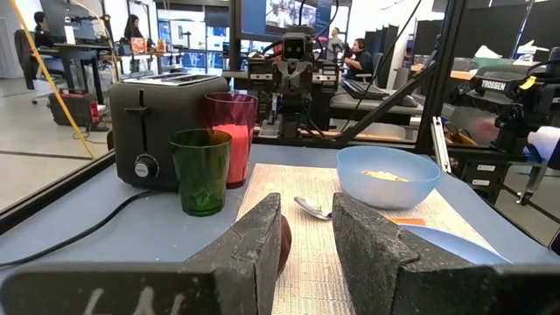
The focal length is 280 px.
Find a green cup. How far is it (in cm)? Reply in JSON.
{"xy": [197, 178], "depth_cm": 38.6}
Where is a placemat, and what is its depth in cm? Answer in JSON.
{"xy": [311, 291], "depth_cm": 29.6}
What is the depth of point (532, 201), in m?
2.22
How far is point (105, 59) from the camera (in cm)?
364.2
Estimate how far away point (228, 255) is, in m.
0.06
